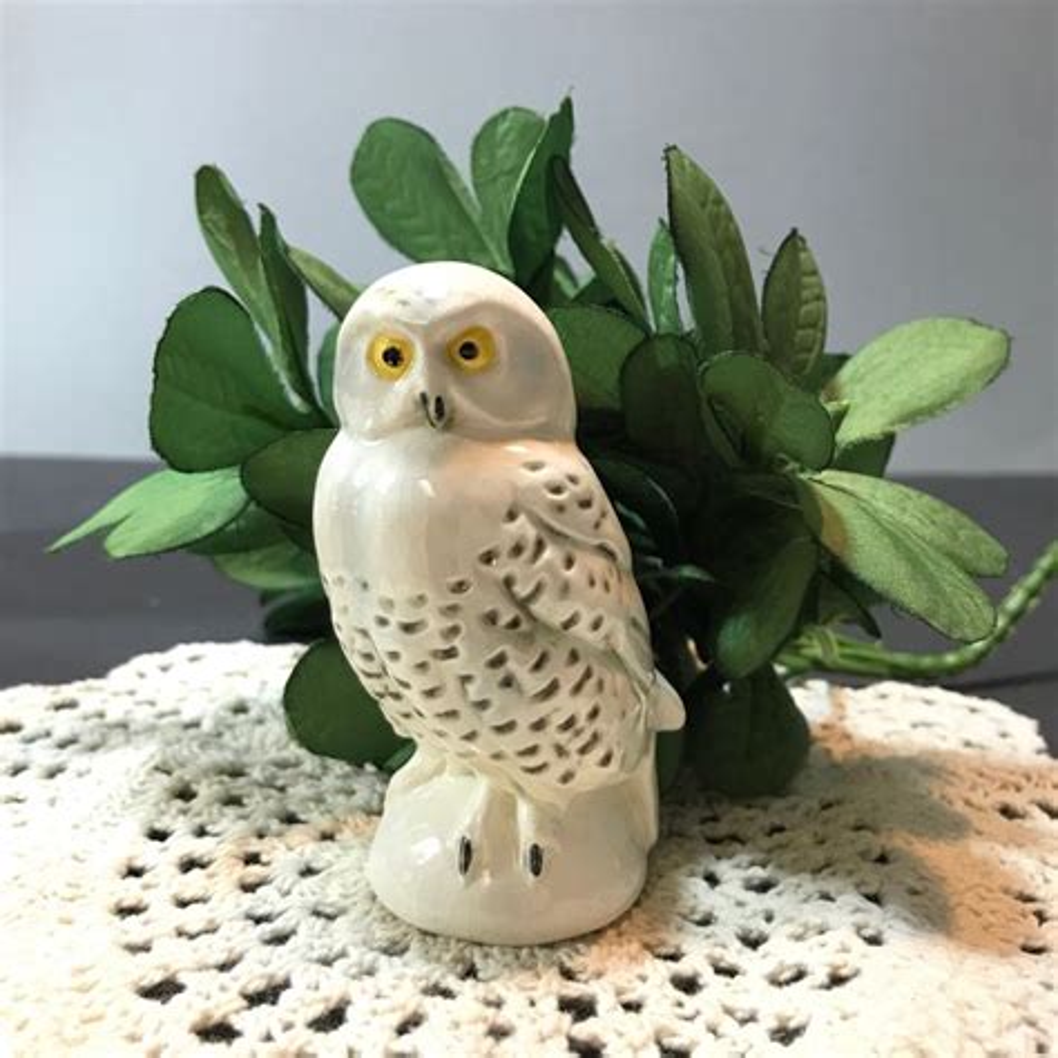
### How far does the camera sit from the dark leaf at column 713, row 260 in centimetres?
37.5 centimetres

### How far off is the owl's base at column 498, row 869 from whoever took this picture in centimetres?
35.9 centimetres

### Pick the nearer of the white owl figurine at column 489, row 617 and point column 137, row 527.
The white owl figurine at column 489, row 617

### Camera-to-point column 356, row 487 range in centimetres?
34.0 centimetres

